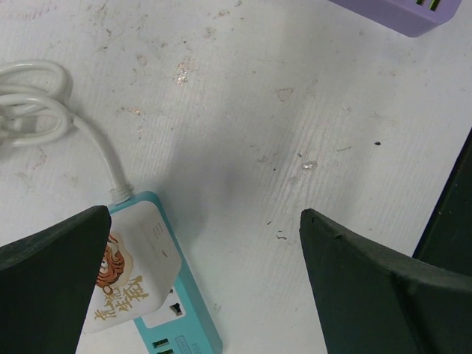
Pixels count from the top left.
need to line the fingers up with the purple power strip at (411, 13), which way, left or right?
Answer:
right
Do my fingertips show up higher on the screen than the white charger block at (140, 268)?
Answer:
yes
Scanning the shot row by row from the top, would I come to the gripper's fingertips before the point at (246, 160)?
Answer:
no
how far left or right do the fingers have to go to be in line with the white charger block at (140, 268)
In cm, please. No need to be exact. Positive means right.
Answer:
-4
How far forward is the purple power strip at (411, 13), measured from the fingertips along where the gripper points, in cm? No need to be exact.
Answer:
14
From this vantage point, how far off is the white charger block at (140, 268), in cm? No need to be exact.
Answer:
18
